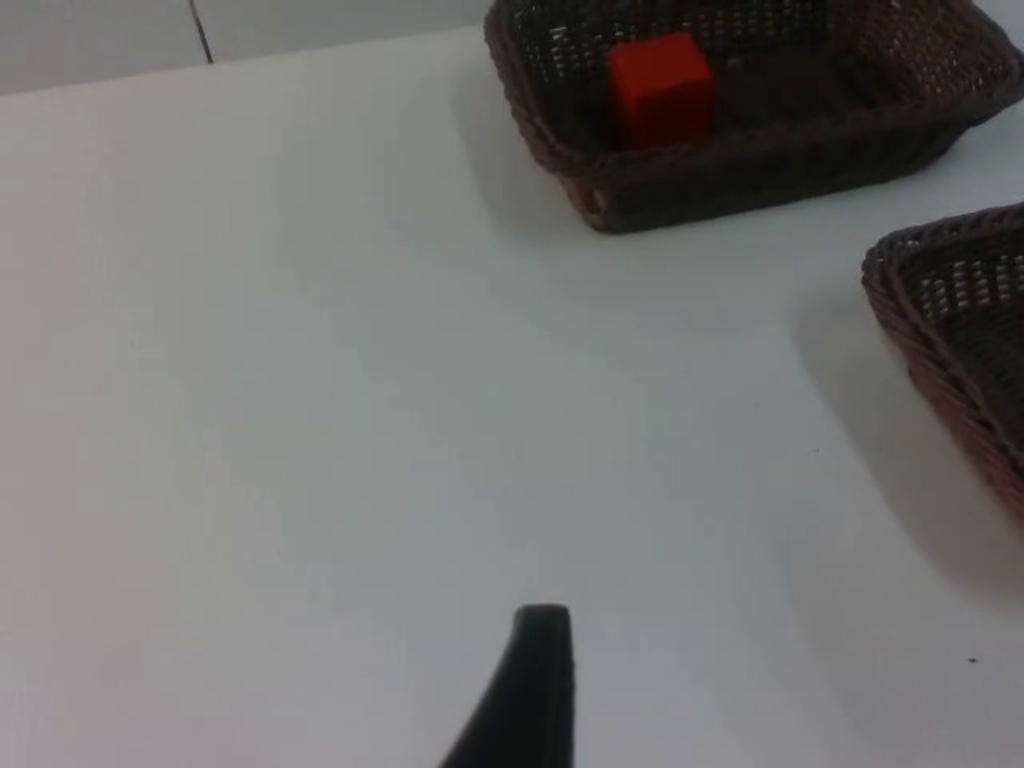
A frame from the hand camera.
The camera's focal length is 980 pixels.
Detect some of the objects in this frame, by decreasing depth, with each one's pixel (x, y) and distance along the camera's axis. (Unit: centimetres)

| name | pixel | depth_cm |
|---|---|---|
| brown wicker basket | [818, 96] | 63.8 |
| red cube | [663, 87] | 56.5 |
| brown wicker basket | [949, 293] | 49.8 |

